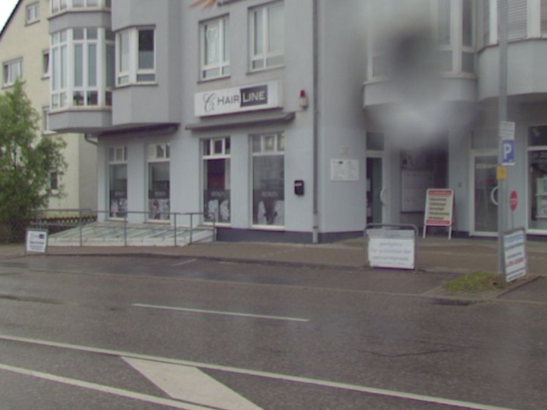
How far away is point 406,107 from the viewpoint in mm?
18284

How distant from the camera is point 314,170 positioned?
60.8ft

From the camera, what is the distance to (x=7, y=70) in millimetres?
39799

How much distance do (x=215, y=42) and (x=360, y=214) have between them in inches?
261

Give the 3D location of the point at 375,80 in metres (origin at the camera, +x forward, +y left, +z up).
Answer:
(18.11, -2.34, 2.80)

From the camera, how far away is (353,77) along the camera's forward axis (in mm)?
18971

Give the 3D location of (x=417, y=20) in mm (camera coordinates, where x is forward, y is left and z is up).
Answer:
(17347, -3165, 3986)

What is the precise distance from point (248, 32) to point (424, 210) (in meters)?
6.56

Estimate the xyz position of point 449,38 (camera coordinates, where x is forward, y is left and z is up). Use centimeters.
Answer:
(1762, -392, 365)

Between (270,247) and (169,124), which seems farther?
(169,124)

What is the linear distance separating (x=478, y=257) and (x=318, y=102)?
5347 mm

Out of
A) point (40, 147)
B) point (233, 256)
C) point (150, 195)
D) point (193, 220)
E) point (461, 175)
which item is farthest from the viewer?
point (40, 147)

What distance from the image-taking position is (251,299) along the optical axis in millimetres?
11718

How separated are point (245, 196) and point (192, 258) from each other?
3.60m

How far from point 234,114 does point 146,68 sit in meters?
3.65

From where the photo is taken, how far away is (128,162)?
24.6 metres

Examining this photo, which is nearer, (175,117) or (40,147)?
(175,117)

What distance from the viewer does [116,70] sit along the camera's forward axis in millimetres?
22977

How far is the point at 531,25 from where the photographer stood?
1611 centimetres

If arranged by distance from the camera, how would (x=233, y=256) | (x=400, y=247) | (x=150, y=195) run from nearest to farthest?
(x=400, y=247)
(x=233, y=256)
(x=150, y=195)

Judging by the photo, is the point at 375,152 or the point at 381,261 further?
the point at 375,152

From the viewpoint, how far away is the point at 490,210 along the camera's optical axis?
20004 millimetres

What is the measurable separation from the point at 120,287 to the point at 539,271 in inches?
286
